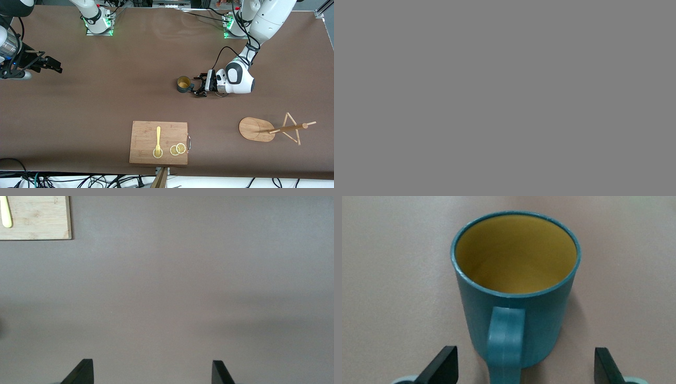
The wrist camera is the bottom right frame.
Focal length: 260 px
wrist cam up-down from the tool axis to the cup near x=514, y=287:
Up by 2.8 centimeters.
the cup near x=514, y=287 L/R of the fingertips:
Left.
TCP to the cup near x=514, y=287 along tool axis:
7.2 centimeters.
